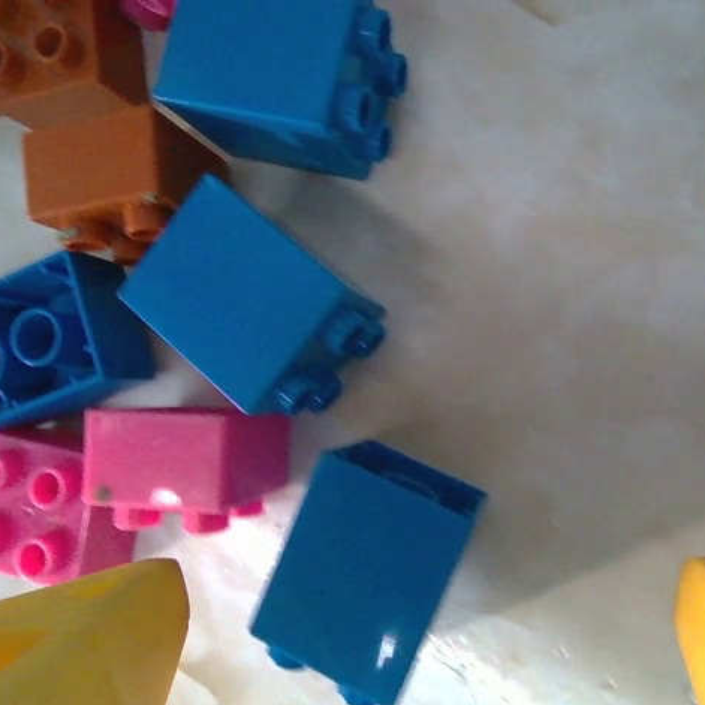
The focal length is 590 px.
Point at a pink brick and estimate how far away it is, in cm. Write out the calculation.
Position in the image: (207, 464)
Endpoints: (85, 465), (287, 473)
Size in the image = sqrt((287 - 85)^2 + (473 - 465)^2) = 202 px
Real size ≈ 4.2 cm
Distance = focal length * real size / size in the image = 590 * 4.2 / 202 = 12.3 cm
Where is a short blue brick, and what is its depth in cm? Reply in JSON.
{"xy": [383, 527], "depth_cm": 10.7}
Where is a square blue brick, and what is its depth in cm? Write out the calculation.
Position in the image: (243, 303)
Endpoints: (159, 239), (341, 381)
Size in the image = sqrt((341 - 159)^2 + (381 - 239)^2) = 231 px
Real size ≈ 4.7 cm
Distance = focal length * real size / size in the image = 590 * 4.7 / 231 = 12.0 cm
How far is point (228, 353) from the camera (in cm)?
11.4
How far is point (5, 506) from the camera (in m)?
0.136
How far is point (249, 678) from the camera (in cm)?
14.3
